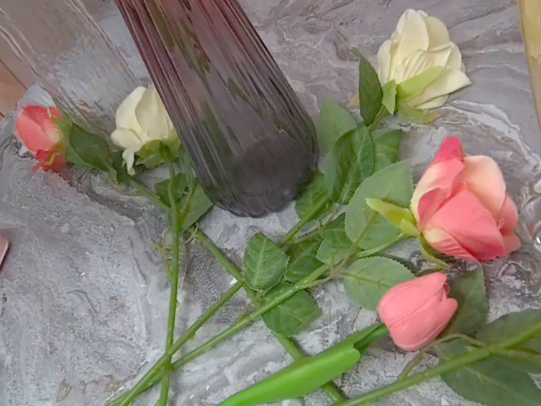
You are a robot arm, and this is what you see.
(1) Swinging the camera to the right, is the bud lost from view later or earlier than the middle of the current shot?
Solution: Later.
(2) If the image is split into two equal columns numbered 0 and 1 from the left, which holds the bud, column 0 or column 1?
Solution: Column 1.
